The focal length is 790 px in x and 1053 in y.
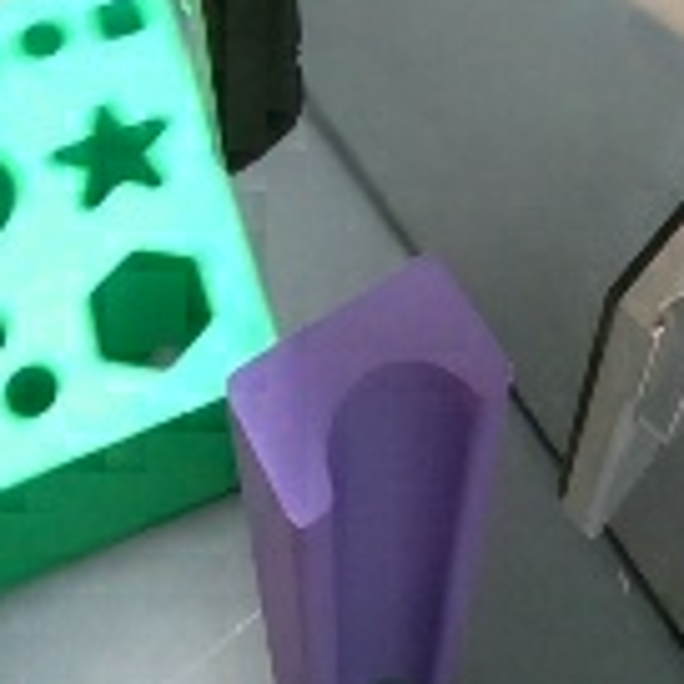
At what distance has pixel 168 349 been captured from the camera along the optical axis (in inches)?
14.78

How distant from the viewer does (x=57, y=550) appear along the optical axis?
317 mm

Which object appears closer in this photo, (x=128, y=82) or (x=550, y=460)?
(x=550, y=460)

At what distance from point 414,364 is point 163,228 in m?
0.192

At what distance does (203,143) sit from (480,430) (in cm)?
22.7

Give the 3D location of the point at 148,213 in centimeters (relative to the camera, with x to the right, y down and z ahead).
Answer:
(-8.4, -4.1, 35.0)

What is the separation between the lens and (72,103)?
0.388 metres

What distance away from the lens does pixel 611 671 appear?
0.297 m

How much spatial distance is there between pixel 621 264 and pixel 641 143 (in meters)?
0.038

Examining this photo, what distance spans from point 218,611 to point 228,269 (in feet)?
0.348

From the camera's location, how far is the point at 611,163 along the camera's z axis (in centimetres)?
33.3

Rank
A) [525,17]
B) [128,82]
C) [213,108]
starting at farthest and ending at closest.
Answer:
[128,82] > [525,17] > [213,108]

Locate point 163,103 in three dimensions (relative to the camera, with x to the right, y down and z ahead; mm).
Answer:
(-85, -85, 386)

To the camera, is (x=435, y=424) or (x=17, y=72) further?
(x=17, y=72)

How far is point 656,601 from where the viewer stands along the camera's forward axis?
310 mm

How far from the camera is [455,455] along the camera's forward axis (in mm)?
196

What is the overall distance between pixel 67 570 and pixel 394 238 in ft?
0.656

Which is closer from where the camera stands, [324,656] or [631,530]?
[324,656]

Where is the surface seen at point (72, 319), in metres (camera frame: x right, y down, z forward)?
(-0.108, -0.006, 0.321)

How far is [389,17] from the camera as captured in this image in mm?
421

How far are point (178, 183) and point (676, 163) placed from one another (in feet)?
0.695

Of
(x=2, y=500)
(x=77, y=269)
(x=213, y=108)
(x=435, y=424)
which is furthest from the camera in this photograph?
(x=77, y=269)

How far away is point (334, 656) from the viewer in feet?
0.685
